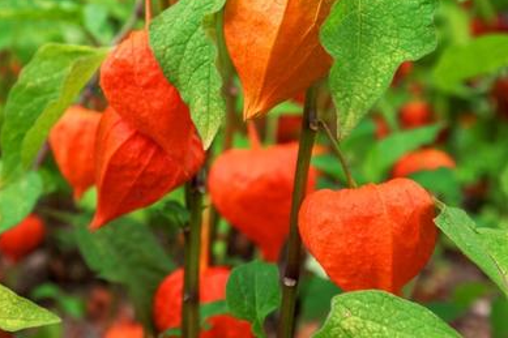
wondering how long the plant stem near 338,153 is
Approximately 2.7 centimeters

How far is the plant stem near 338,153 from where the picture was taken?
Approximately 56.7 centimeters

